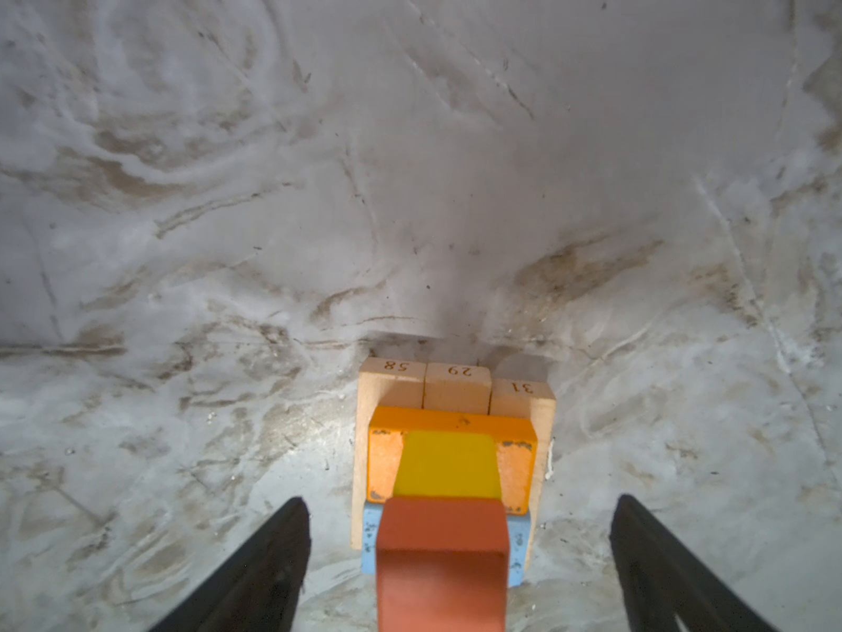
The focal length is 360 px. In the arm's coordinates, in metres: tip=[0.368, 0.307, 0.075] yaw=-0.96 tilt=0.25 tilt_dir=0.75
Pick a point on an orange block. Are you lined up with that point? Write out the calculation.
Orange block: pixel (443, 538)
Where the gripper would land: (457, 518)
Gap right in the picture ~ -0.003 m
Gap up in the picture ~ 0.008 m, after correcting for the viewing angle (in raw pixels, the point is below the landing spot)
Picture right, in the arm's axes = (cos(yaw), sin(yaw)) = (cos(-0.96), sin(-0.96)) = (0.574, -0.819)
Picture up, in the arm's axes = (-sin(yaw), cos(yaw)) = (0.819, 0.574)
Move = gap right * picture right + gap up * picture up = -0.003 * (0.574, -0.819) + 0.008 * (0.819, 0.574) = (0.005, 0.007) m
Goal = tip + move = (0.368, 0.307) + (0.005, 0.007) = (0.373, 0.314) m
Distance to move = sqrt(0.005**2 + 0.007**2) = 0.009 m
Lined up (within 0.02 m)? 0.009 < 0.02, so yes
